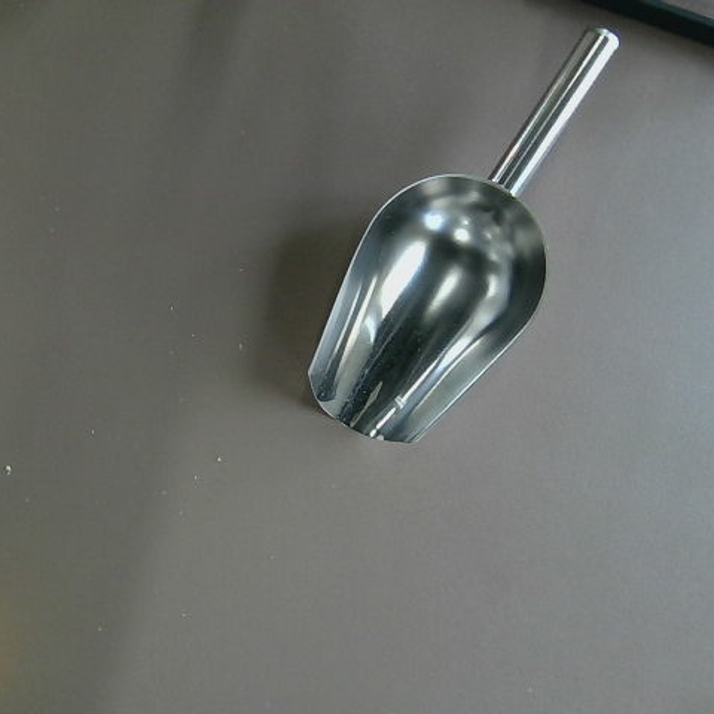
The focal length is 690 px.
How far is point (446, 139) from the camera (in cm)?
39.2
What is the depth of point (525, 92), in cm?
39.5
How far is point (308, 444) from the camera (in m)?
0.381
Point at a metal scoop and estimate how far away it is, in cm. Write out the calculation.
Pixel: (445, 278)
Edge pixels: (403, 190), (545, 262)
Span in pixels = √((545 - 403)² + (262 - 190)²) = 159 px
True span ≈ 8.1 cm
Distance = focal length · true span / span in pixels = 690 · 8.1 / 159 = 35.2 cm
